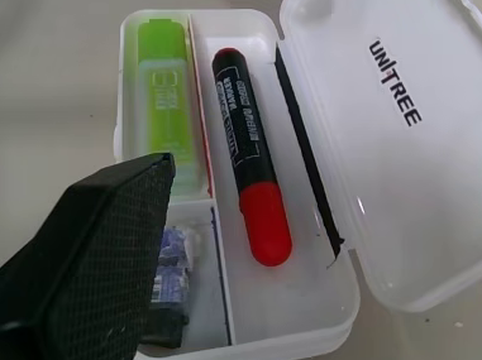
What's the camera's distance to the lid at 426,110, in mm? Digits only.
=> 190
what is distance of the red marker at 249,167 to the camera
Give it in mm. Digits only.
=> 226
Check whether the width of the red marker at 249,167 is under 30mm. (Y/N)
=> Y
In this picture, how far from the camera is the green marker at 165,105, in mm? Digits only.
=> 242
